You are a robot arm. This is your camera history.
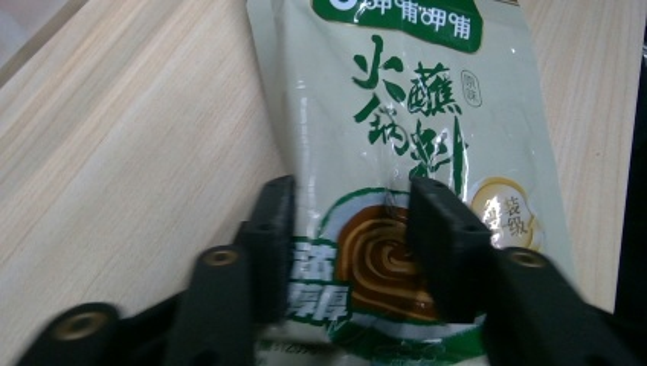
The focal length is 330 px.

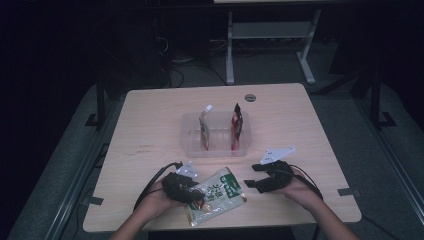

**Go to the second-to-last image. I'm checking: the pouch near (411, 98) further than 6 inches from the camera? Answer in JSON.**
{"result": false}

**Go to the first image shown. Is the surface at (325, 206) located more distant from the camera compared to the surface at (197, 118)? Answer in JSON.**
{"result": false}

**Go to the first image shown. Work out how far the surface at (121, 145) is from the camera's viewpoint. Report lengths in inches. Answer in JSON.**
{"result_in": 4.5}

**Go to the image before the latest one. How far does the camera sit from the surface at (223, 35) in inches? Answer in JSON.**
{"result_in": 5.3}

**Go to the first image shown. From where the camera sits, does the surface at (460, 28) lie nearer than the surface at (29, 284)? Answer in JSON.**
{"result": false}

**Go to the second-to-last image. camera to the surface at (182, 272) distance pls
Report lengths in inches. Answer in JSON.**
{"result_in": 4.1}

